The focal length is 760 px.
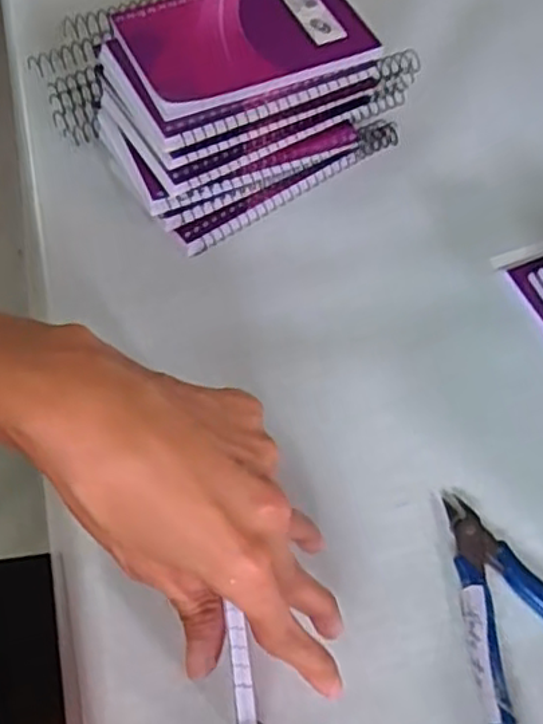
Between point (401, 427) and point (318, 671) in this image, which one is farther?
point (401, 427)

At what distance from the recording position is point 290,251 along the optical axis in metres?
0.444

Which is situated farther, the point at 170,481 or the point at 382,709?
the point at 382,709

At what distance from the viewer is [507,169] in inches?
19.41

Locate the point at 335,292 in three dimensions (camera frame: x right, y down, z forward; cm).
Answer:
(3.5, -3.9, 43.7)

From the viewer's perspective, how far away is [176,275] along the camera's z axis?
0.423 m

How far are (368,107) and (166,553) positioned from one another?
0.302 m

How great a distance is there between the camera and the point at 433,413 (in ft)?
1.367

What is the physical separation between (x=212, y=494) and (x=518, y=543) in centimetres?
19.4

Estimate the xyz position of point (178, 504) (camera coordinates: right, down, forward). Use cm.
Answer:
(-3.1, 4.7, 24.9)

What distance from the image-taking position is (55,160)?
0.448m

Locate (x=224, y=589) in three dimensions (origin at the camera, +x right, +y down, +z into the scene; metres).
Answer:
(-0.017, 0.077, 0.259)

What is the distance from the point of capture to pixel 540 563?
1.256 ft

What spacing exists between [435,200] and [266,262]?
0.114 metres

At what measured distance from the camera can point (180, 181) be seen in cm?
40.7

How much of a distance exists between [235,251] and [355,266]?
2.75 inches

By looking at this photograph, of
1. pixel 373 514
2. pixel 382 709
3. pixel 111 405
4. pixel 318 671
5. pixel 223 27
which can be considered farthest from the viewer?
pixel 223 27

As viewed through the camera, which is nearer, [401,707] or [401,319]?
[401,707]

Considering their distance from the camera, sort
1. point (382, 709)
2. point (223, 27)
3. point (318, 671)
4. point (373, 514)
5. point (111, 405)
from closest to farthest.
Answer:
point (111, 405), point (318, 671), point (382, 709), point (373, 514), point (223, 27)

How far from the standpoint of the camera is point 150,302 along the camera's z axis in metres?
0.415

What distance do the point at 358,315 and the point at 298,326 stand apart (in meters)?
0.036

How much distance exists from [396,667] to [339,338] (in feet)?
0.552

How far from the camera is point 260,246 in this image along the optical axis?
44.2cm
